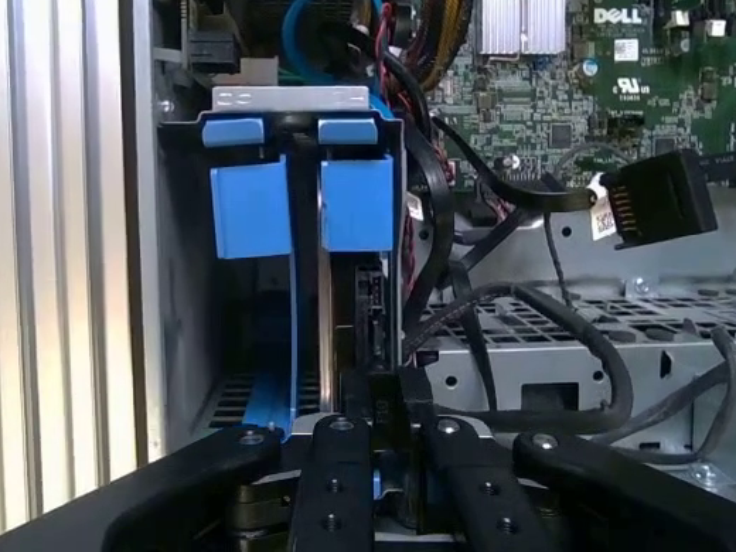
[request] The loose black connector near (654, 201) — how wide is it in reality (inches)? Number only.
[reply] 0.6
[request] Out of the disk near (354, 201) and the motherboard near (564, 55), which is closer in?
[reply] disk
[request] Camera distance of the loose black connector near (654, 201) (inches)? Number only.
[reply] 3.6
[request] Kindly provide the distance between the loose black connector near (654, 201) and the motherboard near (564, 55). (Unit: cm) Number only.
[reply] 22.9
